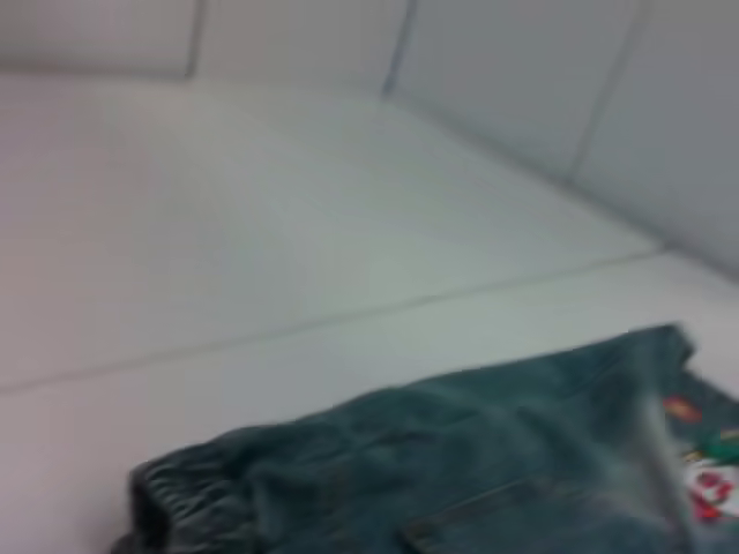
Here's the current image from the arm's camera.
In this image, the depth of the waistband at pixel x=186, y=498 is roughly 29.5 centimeters.
The range offset of the surface at x=329, y=31 beyond the surface at x=351, y=341 is 62.0 centimeters.
From the lens, the surface at x=545, y=359 is about 55.4 centimeters away.
Of the two, the surface at x=701, y=45 and the surface at x=493, y=332, the one nearest the camera is the surface at x=493, y=332.
The surface at x=613, y=127 appears at a camera distance of 100.5 centimeters.
The distance between the camera and the surface at x=492, y=309 comes out to 64.2 centimeters.
The straight-line distance between the surface at x=613, y=127 and the waistband at pixel x=186, y=498 is 88.5 centimeters.
